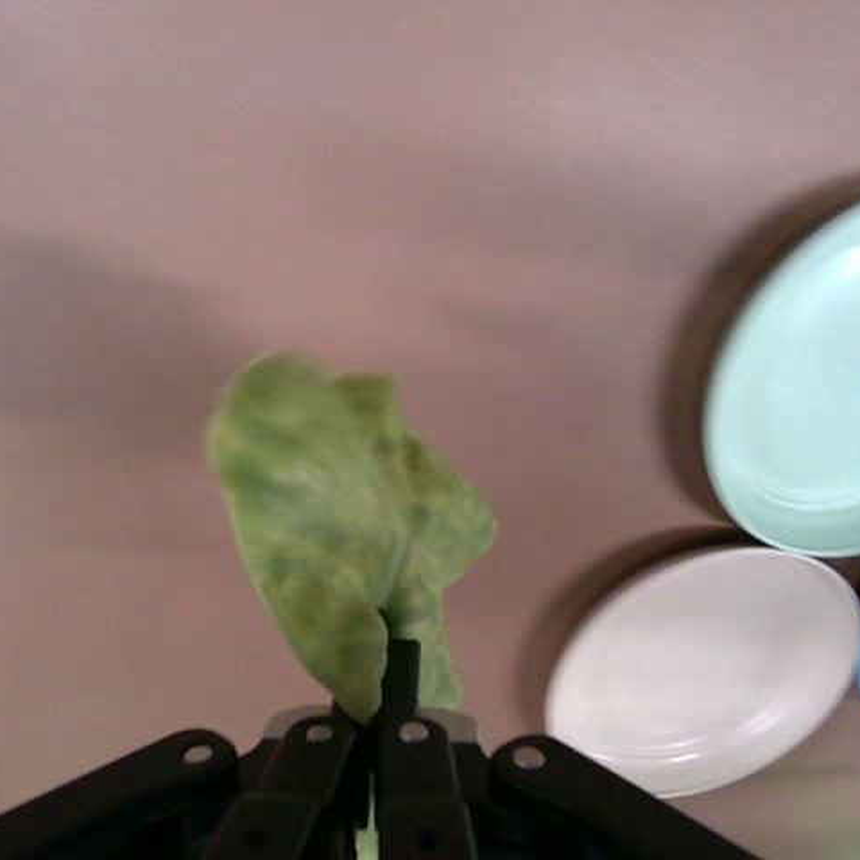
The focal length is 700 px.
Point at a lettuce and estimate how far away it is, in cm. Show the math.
Pixel: (359, 524)
Edges: (237, 379), (450, 656)
Size in the image = √((450 - 237)² + (656 - 379)²) = 349 px
Real size ≈ 9.3 cm
Distance = focal length × real size / size in the image = 700 × 9.3 / 349 = 18.7 cm
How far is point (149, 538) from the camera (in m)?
0.339
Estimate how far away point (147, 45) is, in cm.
25.2
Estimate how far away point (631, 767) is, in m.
0.448
